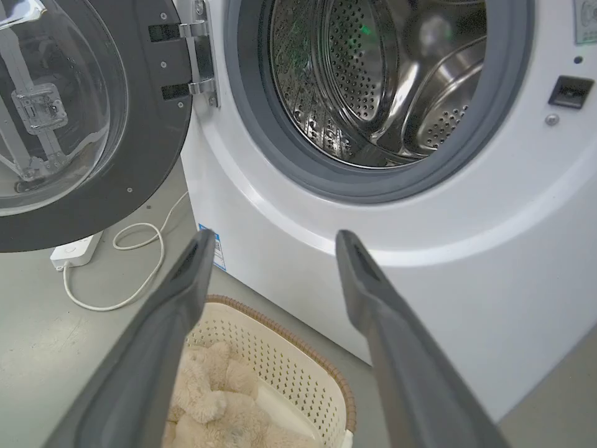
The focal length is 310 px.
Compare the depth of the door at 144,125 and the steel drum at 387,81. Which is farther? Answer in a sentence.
Of the door at 144,125 and the steel drum at 387,81, the more remote from the camera is the steel drum.

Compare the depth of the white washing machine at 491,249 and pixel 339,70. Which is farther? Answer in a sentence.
Of the white washing machine at 491,249 and pixel 339,70, the more remote from the camera is pixel 339,70.

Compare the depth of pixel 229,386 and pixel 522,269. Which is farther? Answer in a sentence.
Of pixel 229,386 and pixel 522,269, the more remote from the camera is pixel 229,386.

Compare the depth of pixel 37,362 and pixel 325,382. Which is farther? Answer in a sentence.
Of pixel 37,362 and pixel 325,382, the more remote from the camera is pixel 37,362.

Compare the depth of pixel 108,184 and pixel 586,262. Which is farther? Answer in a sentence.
Of pixel 108,184 and pixel 586,262, the more remote from the camera is pixel 108,184.

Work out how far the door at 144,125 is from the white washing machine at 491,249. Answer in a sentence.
The distance separating the door at 144,125 and the white washing machine at 491,249 is roughly 440 mm.

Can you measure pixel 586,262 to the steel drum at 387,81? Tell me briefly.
Straight-line distance, pixel 586,262 to the steel drum at 387,81: 515 mm.

